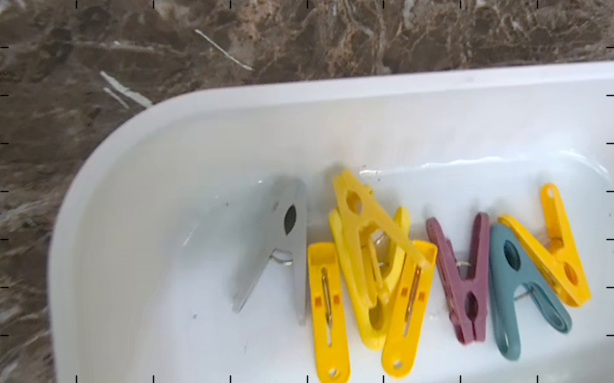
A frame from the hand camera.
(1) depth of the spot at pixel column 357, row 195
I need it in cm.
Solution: Around 17.8 cm
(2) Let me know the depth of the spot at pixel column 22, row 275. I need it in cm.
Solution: Around 19.4 cm
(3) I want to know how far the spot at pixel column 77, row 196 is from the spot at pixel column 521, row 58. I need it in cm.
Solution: Around 19.6 cm
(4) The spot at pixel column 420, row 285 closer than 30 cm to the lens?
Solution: Yes
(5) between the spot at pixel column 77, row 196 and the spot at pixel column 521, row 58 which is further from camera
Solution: The spot at pixel column 521, row 58
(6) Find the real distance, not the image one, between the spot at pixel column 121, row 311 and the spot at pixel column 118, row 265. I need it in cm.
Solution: Around 1.4 cm
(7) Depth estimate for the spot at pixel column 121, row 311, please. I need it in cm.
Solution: Around 15.0 cm
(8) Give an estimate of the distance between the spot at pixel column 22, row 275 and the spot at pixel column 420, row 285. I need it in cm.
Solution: Around 15.7 cm
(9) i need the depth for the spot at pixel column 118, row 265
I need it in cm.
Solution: Around 14.9 cm
